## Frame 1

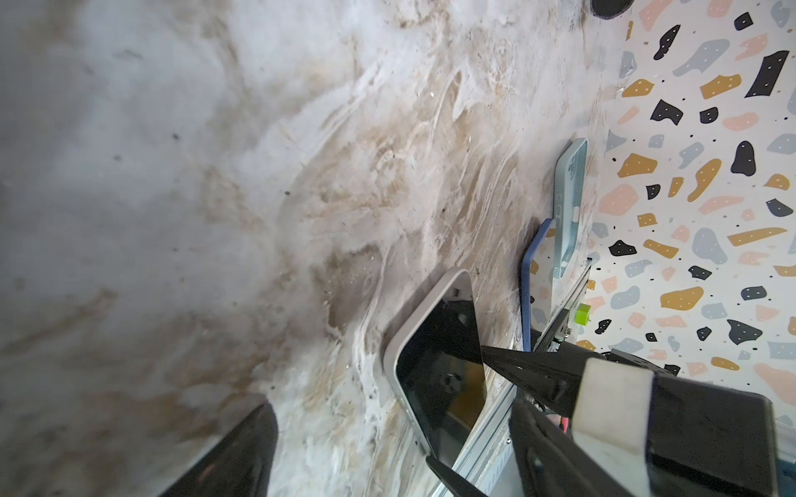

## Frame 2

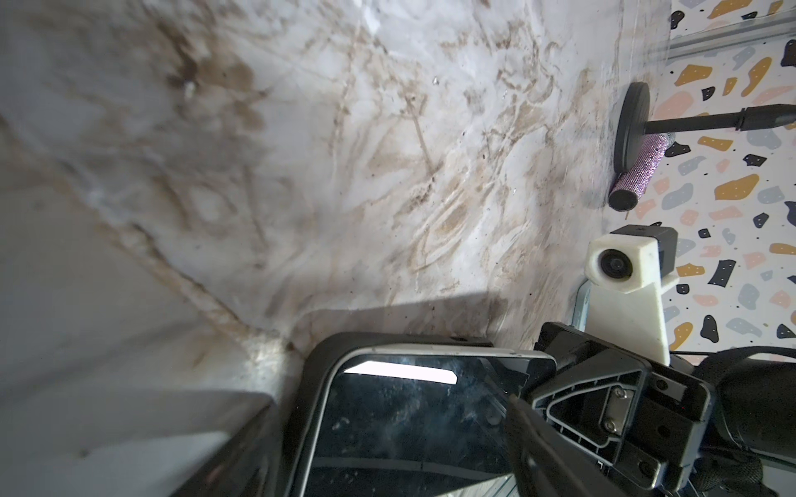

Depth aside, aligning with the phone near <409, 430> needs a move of 0.8cm to the right and 2.4cm down.
